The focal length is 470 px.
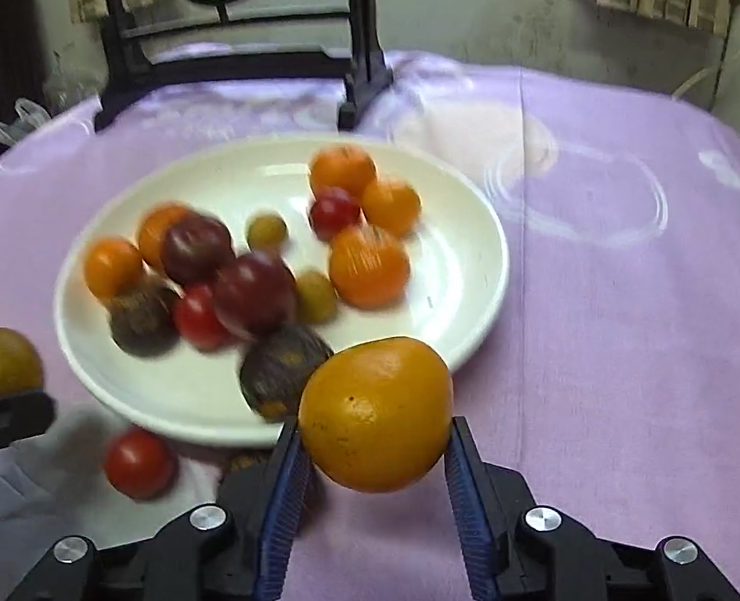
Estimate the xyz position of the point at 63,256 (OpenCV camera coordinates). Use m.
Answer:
(-0.235, -0.035, 0.305)

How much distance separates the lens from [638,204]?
1.019ft

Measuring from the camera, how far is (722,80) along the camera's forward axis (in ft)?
2.497

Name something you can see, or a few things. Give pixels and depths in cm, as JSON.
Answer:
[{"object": "red tomato", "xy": [139, 464], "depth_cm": 16.5}, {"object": "fruit", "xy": [1, 362], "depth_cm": 13.3}, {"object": "orange", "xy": [375, 414], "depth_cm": 10.1}]

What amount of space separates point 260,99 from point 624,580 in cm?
54.2

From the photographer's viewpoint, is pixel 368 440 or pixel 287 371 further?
pixel 287 371

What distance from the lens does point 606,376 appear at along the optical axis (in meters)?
0.209

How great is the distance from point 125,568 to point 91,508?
0.470 ft

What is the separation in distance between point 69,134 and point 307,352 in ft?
1.731

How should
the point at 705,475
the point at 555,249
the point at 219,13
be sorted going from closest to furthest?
the point at 705,475 → the point at 555,249 → the point at 219,13

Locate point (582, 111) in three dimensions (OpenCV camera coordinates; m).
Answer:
(0.220, -0.198, 0.427)

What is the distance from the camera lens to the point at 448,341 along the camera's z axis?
210 mm

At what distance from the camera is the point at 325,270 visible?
0.896ft

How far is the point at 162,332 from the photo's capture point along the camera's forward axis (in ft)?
0.716

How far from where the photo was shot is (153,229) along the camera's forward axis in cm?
24.7

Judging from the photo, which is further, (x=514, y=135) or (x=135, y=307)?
(x=514, y=135)

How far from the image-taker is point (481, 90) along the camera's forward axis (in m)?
0.468

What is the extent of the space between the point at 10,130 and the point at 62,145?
0.872m
